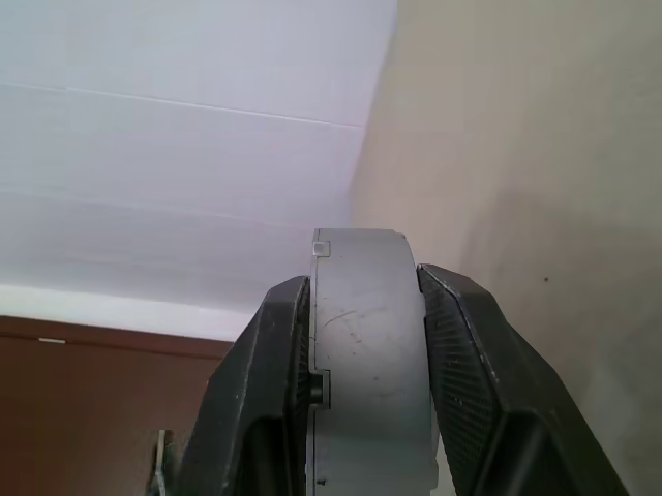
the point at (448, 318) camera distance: 7.5cm.
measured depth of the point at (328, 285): 8.8cm.
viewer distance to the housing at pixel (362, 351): 7.9cm.
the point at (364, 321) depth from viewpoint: 8.2cm.
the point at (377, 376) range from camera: 7.8cm.
